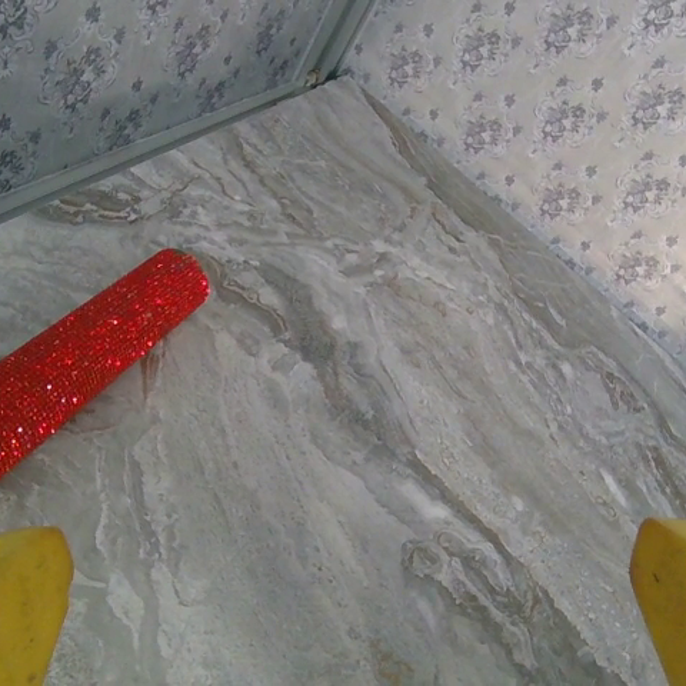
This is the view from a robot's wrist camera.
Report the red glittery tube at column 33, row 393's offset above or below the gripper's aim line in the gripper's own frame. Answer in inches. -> 2.0 down
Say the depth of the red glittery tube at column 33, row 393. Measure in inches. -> 9.4
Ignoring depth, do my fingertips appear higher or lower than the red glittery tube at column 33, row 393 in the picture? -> lower
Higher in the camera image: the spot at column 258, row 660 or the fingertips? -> the fingertips
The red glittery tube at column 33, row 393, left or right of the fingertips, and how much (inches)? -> 5.3 left
